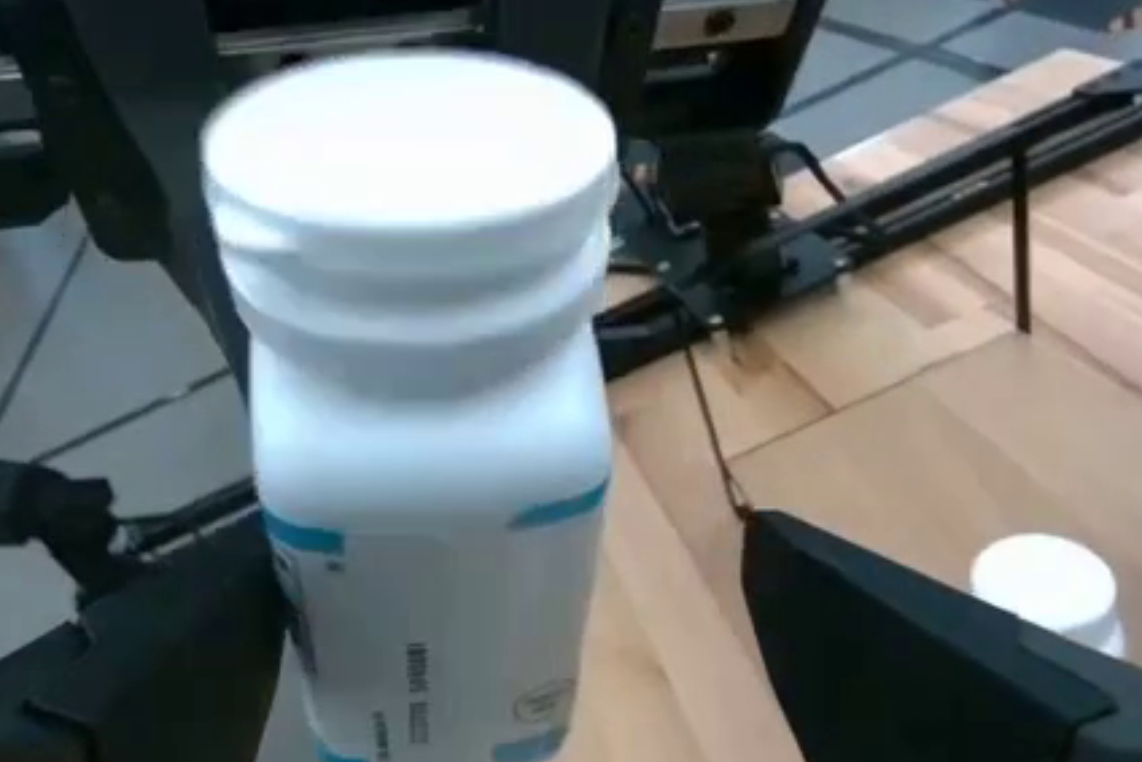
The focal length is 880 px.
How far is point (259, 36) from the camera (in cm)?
15.2
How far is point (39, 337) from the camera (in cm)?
414.8
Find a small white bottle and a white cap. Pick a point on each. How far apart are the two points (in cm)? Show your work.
Small white bottle: pixel (408, 168), depth: about 7.2 cm
White cap: pixel (1040, 577), depth: about 31.3 cm
Difference across the image: about 23.2 cm
Depth difference = 31.3 - 7.2 = 24.1 cm
Straight-line distance = sqrt(difference across the image^2 + depth difference^2) = sqrt(23.2^2 + 24.1^2) = 33.5 cm
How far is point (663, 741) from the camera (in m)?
0.469
